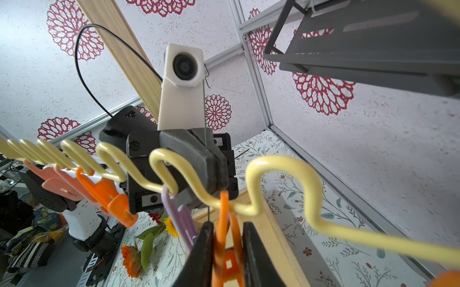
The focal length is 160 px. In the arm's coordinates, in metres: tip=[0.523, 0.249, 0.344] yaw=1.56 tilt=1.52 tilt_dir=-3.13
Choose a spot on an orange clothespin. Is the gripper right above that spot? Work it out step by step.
Orange clothespin: pixel (224, 274)
Going straight down, the gripper lands at: (229, 232)
Gap right in the image ≈ -0.007 m
Gap up in the image ≈ -0.015 m
Image right, in the arm's axes = (cos(yaw), sin(yaw)) = (cos(1.56), sin(1.56)) = (0.011, 1.000)
Image up, in the arm's axes = (-sin(yaw), cos(yaw)) = (-1.000, 0.011)
Move = gap right × image right + gap up × image up = -0.007 × (0.011, 1.000) + (-0.015) × (-1.000, 0.011) = (0.015, -0.007) m
Target = tip + move = (0.523, 0.249) + (0.015, -0.007) = (0.538, 0.242) m
Distance to move = √(0.015² + (-0.007)²) = 0.017 m
Lined up (within 0.02 m)? 0.017 < 0.02, so yes
